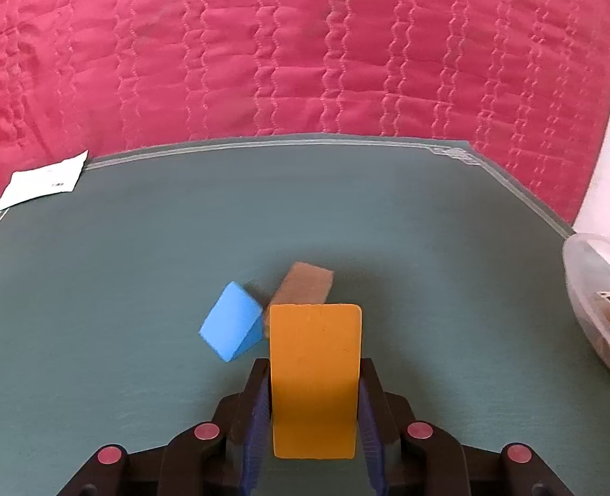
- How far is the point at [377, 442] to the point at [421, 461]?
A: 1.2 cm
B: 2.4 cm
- A
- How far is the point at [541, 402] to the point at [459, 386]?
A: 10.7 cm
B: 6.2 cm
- B
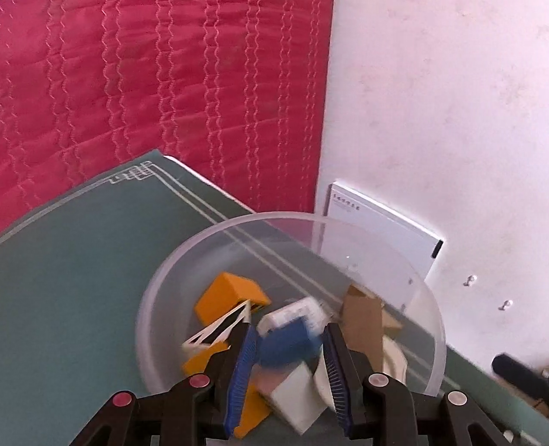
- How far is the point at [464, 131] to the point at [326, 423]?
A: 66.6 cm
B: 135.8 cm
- A
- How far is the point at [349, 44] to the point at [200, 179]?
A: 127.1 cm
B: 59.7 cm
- B
